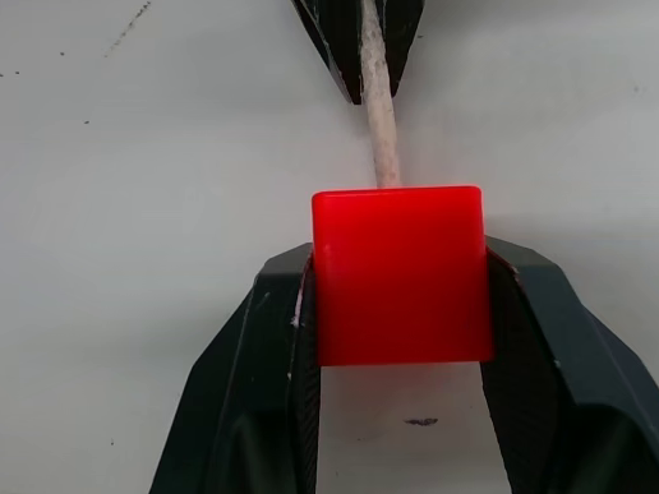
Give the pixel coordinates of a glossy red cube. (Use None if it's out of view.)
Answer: (x=400, y=277)
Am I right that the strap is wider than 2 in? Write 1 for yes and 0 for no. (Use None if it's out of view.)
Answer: None
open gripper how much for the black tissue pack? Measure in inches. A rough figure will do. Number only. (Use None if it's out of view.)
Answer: None
